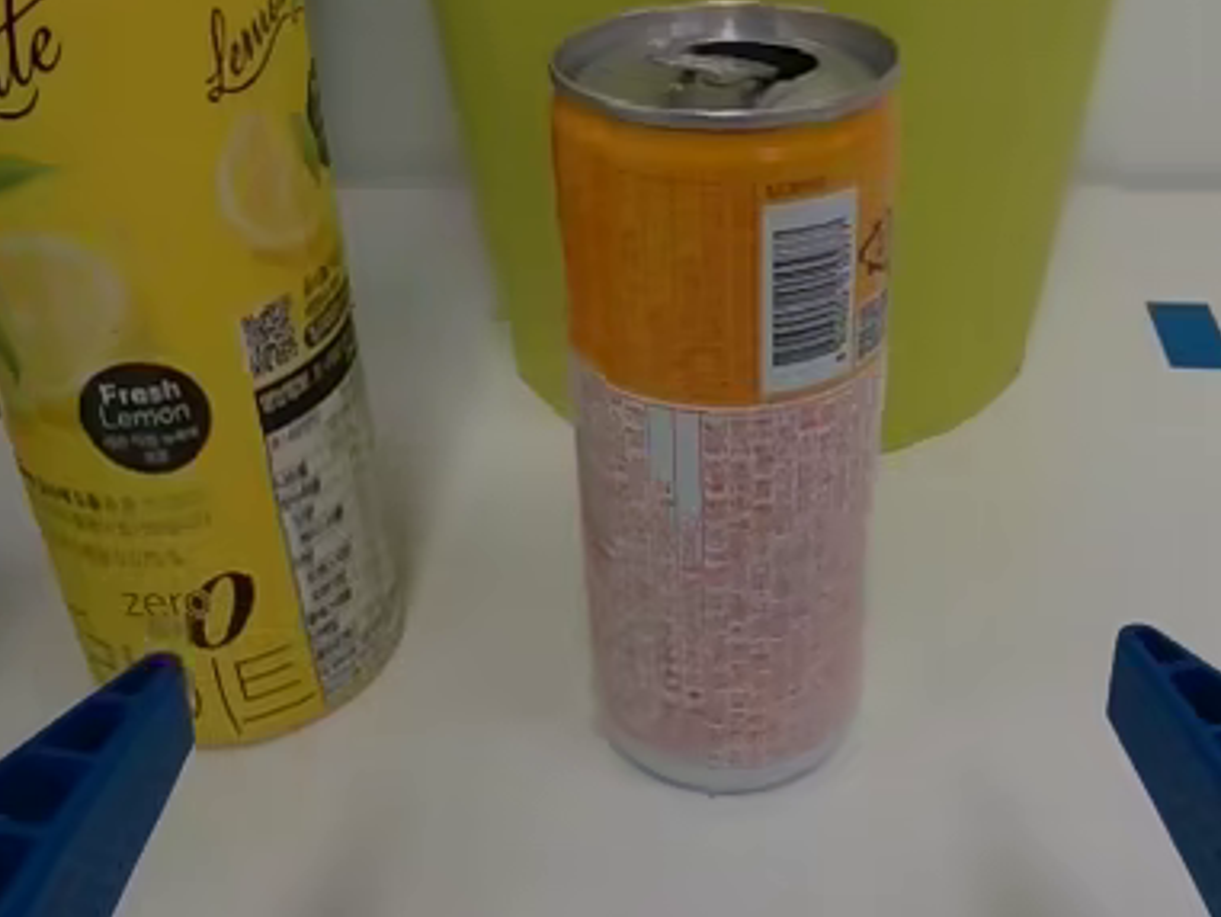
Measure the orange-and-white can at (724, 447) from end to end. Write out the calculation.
Real size ~ 14.1 cm
Edge pixels: (724, 4), (724, 790)
Size in pixels = 790 - 4 = 786 px
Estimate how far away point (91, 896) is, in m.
0.117
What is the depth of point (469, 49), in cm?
30.0
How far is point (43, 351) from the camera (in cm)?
19.8
